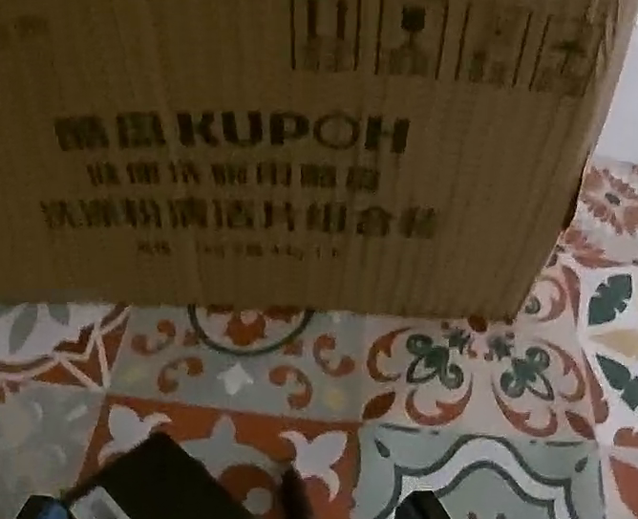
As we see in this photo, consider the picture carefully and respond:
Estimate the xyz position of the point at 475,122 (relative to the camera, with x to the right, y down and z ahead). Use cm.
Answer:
(4.4, -3.9, 16.0)

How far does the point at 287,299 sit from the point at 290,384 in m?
0.03

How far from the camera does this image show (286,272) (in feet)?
0.69

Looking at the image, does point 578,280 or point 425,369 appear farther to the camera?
point 578,280

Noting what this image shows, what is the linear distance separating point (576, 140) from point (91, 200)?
15.2 cm

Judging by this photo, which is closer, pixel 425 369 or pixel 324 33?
pixel 324 33

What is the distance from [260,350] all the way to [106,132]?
0.10 metres

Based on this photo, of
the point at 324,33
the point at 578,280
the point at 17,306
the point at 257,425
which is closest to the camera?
the point at 324,33

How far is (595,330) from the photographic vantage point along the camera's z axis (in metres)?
0.23

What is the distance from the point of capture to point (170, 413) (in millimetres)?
194

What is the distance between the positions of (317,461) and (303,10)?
0.446 feet

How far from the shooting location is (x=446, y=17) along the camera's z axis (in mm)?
136

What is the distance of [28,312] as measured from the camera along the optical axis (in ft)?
0.73

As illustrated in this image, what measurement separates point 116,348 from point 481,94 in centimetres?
15.6

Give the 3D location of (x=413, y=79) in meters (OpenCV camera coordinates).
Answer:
(0.026, -0.048, 0.151)

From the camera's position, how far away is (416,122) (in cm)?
16.1

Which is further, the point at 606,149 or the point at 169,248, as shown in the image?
the point at 606,149

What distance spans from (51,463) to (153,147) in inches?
4.39

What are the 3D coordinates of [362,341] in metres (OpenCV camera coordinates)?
(0.017, 0.030, 0.220)

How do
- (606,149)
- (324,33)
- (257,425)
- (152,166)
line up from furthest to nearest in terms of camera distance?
(606,149) → (257,425) → (152,166) → (324,33)

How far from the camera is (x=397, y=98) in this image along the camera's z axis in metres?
0.15

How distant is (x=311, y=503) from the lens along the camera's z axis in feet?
0.57

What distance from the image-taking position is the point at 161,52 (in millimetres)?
142
